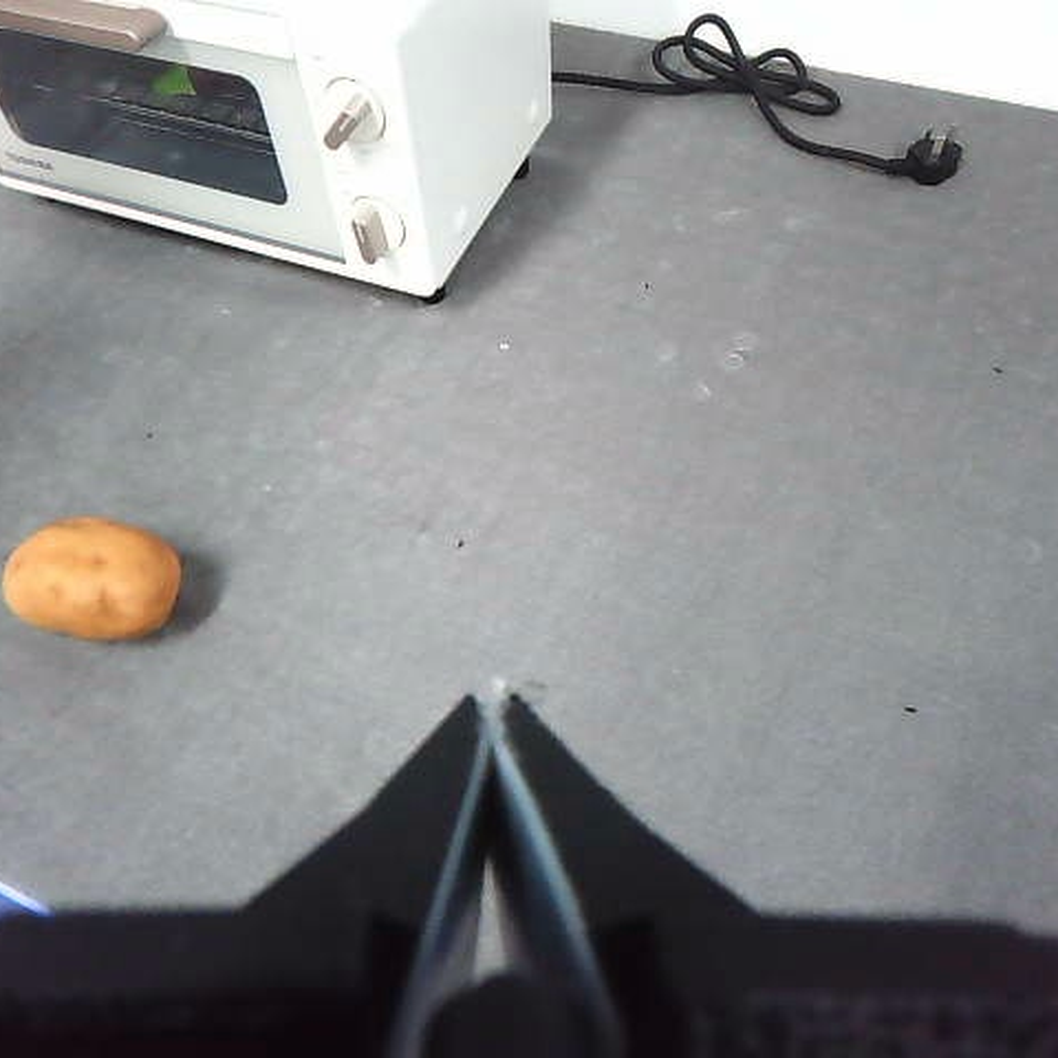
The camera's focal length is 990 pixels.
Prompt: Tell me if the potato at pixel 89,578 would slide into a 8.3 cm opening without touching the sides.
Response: Yes

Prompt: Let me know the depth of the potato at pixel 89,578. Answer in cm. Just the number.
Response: 50

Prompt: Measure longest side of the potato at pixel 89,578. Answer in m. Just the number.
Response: 0.09

